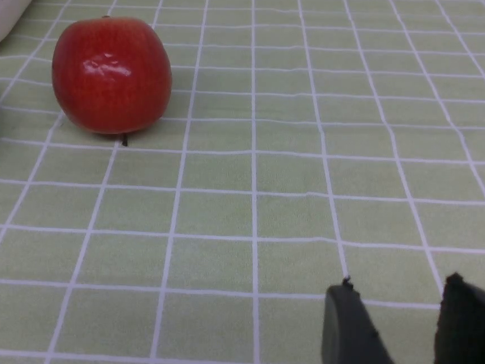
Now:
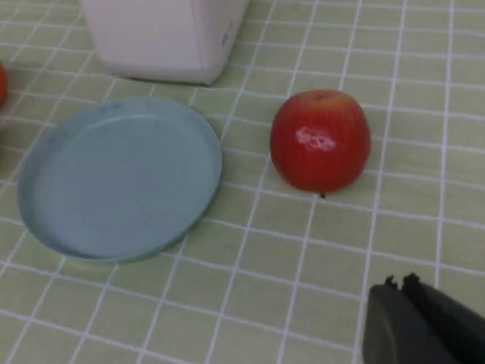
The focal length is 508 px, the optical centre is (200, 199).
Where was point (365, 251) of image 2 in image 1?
[173, 190]
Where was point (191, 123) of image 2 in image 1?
out of view
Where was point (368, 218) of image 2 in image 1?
[177, 159]
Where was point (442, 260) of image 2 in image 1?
[259, 189]
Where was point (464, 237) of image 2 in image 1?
[280, 166]
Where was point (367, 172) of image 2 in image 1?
[175, 119]
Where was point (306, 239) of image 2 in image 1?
[104, 186]
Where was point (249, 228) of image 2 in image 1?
[31, 182]
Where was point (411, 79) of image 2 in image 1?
[217, 44]
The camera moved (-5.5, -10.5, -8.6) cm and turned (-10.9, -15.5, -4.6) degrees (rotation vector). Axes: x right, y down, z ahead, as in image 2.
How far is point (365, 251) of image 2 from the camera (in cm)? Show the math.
Same point in image 1: (173, 190)
Lens distortion: small
With the camera's turn undone = (173, 190) rotated by (10.9, 15.5, 4.6) degrees = (318, 93)
Parallax in y = 93 - 251 = -158 px
Pixels from centre = 93 - 199 = -106 px
Depth = (focal length * move down - pixels from centre * move ahead) / parallax = (508 * (-10.5) - (-106) * (-8.6)) / (-158) = (-5334 - 911.6) / (-158) = -6245.6 / (-158) = 39.5 cm
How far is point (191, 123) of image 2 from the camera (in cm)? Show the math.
Same point in image 1: out of view, so can't triangulate
Estimated depth: about 49.2 cm
